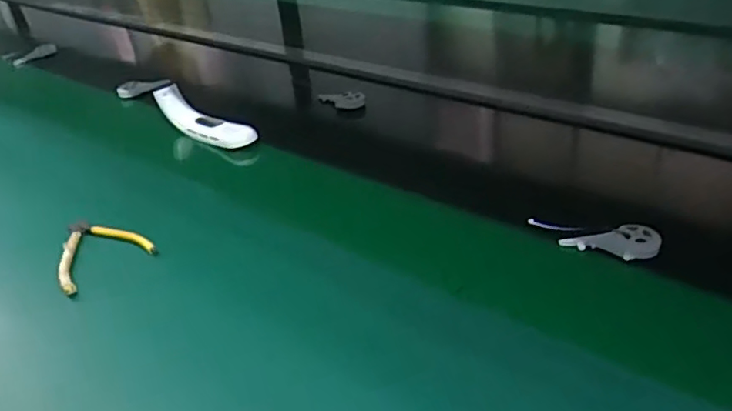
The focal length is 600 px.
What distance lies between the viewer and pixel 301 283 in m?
0.657

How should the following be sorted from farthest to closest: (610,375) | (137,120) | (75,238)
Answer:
(137,120), (75,238), (610,375)

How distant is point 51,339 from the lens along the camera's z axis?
0.632 meters

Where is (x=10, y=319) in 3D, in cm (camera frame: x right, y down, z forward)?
(-37.3, 11.9, 62.8)

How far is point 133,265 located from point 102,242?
0.055m

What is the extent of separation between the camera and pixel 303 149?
1901 millimetres

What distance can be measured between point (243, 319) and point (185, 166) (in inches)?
17.60

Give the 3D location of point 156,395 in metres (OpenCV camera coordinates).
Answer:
(-0.229, 0.208, 0.656)

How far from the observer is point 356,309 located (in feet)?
2.128

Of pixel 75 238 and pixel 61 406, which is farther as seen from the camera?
pixel 75 238

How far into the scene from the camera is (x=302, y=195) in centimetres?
82.1

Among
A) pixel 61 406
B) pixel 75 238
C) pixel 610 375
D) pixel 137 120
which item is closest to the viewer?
pixel 610 375

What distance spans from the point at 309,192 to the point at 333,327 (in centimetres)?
22.2

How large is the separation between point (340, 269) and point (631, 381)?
0.988 ft

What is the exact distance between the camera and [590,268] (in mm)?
641

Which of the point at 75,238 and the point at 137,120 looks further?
the point at 137,120

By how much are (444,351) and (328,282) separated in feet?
0.471

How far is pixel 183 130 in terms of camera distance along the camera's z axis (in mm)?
957

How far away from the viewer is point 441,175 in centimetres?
150.9

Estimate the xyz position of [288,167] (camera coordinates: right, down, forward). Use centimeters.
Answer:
(-11.0, -5.4, 84.8)

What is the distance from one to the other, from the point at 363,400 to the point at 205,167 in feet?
1.731

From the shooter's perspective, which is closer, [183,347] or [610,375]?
[610,375]

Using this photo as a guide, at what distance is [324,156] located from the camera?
1.911 meters
